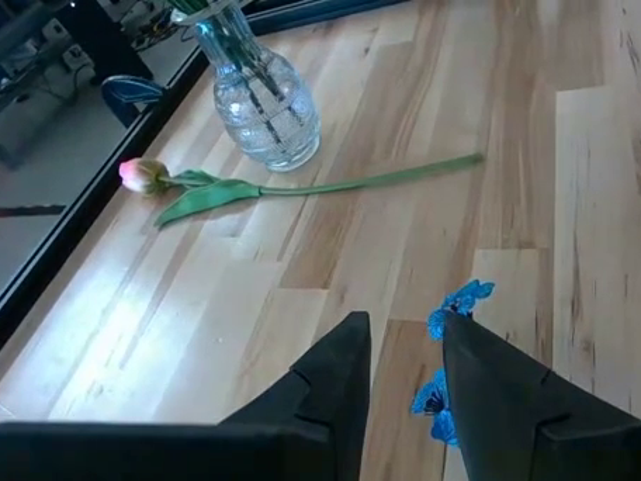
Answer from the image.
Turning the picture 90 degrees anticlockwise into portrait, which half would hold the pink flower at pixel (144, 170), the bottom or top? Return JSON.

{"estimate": "bottom"}

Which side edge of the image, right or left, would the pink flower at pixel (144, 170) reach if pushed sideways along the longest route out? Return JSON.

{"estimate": "right"}

